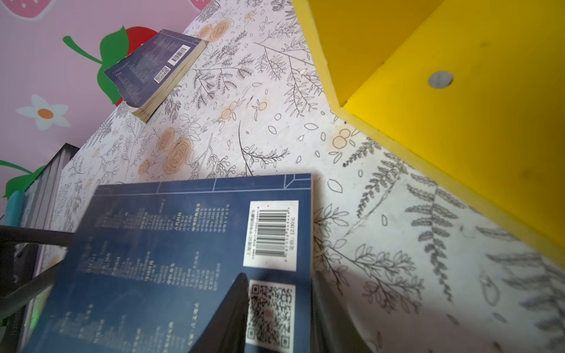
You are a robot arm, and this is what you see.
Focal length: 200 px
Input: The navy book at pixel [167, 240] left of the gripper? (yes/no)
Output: Yes
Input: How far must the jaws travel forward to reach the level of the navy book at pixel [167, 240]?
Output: Around 1.3 inches
